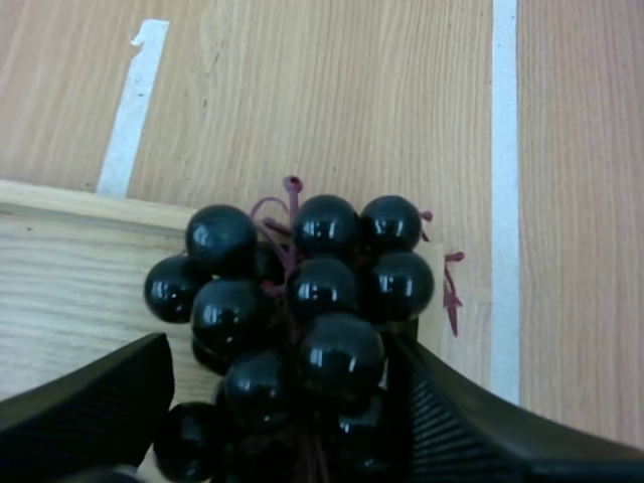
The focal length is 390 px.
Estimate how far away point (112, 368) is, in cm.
8.6
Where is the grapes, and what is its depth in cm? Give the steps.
Location: (302, 283)
Edges: (287, 297), (357, 280)
Size in pixels = sqrt((357 - 287)**2 + (297 - 280)**2) = 72 px
True size ~ 1.8 cm
Depth = focal length * true size / size in pixels = 390 * 1.8 / 72 = 9.8 cm
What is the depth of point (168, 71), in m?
0.169
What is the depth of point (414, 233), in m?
0.116
